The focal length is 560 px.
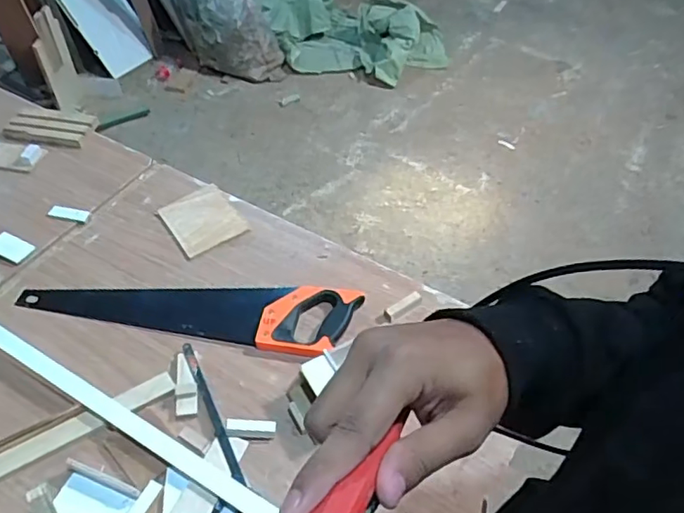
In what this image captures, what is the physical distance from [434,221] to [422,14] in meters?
1.27

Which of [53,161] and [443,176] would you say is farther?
[443,176]

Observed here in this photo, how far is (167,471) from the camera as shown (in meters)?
0.70

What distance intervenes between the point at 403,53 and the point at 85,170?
1.72 metres

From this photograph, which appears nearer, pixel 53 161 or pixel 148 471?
pixel 148 471

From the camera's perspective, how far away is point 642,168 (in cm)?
216.7

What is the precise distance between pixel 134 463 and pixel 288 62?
2.35 m

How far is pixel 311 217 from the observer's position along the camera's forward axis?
80.04 inches

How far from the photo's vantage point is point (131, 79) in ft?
8.76

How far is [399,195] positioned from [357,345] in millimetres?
1812

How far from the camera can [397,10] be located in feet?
8.74

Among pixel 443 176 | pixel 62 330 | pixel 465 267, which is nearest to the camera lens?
pixel 62 330

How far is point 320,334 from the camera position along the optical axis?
83.5cm

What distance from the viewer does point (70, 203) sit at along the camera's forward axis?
1037mm

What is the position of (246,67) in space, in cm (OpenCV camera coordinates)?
(-45.4, -89.8, 266.7)

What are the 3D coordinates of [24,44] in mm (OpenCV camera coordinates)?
(-1366, -912, 2391)

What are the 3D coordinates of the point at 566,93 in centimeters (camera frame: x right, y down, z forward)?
(100.7, -73.5, 255.3)

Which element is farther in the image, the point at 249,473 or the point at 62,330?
the point at 62,330

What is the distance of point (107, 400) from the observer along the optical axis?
73.8 cm

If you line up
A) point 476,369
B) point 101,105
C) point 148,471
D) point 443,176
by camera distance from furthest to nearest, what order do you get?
point 101,105
point 443,176
point 148,471
point 476,369

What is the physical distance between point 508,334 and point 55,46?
262.9cm

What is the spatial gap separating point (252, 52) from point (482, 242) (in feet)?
4.80

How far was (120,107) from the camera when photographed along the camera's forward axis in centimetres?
254.1
